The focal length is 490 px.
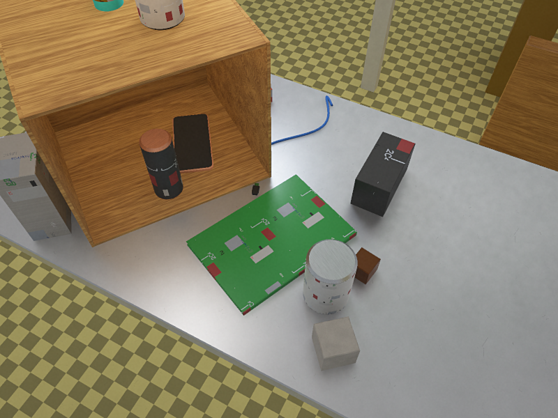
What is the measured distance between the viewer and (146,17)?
2.290 feet

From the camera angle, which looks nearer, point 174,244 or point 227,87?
point 174,244

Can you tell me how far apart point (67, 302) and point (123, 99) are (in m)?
0.931

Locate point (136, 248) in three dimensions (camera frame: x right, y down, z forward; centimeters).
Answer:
(-24.4, 6.7, 84.3)

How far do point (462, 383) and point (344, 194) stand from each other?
37.3cm

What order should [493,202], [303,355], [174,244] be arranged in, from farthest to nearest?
[493,202] → [174,244] → [303,355]

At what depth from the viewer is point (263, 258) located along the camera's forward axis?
819mm

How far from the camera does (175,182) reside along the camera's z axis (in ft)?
2.853

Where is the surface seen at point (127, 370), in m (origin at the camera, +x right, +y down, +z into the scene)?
(-0.468, 0.503, 1.528)

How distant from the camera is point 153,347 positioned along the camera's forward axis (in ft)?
5.156

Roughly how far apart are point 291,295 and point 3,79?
2.185 meters

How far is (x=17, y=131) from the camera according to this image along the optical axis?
2141mm

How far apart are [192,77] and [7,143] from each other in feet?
1.372

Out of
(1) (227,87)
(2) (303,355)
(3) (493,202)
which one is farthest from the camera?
(1) (227,87)

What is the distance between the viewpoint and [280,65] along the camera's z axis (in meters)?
2.419

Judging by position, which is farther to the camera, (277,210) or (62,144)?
(62,144)

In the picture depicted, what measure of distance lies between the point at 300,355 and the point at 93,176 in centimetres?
51.2

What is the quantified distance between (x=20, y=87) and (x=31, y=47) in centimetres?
8.7

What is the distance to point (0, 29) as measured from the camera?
71.4 cm

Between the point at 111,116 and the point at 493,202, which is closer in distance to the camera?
the point at 493,202

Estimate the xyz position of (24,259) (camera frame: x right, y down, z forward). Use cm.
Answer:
(-91.1, 18.1, 176.1)

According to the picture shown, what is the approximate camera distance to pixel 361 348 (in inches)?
29.15

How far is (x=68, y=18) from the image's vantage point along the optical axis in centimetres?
73.1
